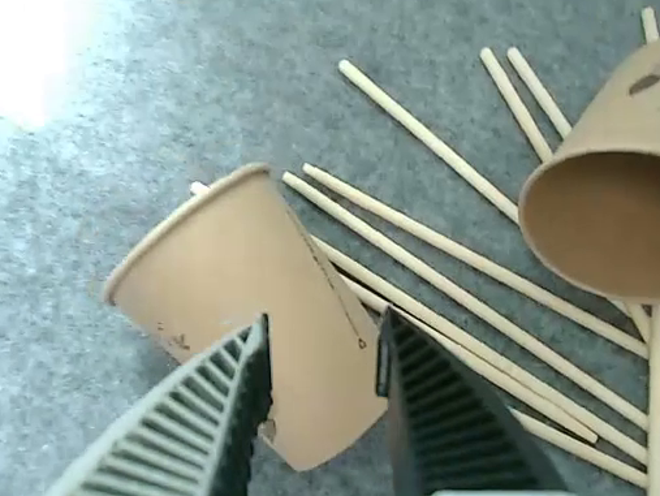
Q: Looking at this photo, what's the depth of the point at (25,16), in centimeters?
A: 26.4cm
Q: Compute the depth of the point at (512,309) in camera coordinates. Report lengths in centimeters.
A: 24.1cm
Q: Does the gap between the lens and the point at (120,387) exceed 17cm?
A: yes
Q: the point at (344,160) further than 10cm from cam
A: yes
